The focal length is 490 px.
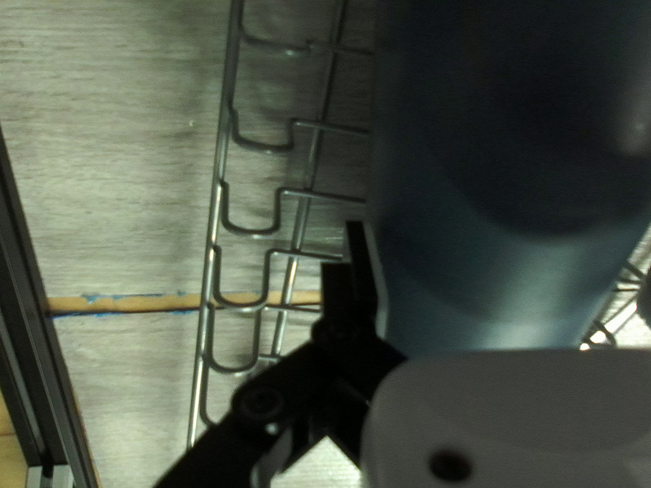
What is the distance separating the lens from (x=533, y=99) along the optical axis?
107mm

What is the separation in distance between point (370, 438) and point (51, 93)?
176mm

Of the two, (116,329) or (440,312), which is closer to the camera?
(440,312)

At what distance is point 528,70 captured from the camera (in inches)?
4.14

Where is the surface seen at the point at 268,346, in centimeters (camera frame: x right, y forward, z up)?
(-2.8, 24.0, -5.1)

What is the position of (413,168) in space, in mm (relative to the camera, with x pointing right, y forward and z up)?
(24, 132, 20)

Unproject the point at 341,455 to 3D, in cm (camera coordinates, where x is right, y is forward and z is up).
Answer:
(0.9, 27.8, -12.0)

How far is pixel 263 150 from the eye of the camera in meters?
0.198

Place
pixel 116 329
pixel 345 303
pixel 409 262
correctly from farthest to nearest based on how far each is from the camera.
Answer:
pixel 116 329 > pixel 409 262 > pixel 345 303

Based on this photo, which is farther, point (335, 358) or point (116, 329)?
point (116, 329)

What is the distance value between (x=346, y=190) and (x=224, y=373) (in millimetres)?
109

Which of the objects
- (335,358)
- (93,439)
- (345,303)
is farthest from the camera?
(93,439)

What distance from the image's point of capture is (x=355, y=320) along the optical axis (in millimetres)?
109

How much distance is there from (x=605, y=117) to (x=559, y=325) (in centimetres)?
6.4

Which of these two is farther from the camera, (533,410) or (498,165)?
(498,165)

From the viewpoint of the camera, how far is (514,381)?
0.251ft

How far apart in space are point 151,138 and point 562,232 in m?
0.150

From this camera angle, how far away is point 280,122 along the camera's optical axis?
7.66 inches

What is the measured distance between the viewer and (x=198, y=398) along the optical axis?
0.247 metres

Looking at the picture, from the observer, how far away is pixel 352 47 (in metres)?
0.183

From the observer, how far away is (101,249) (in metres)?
0.210

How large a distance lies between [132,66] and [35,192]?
67mm

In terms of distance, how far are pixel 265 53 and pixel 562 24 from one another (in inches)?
4.47
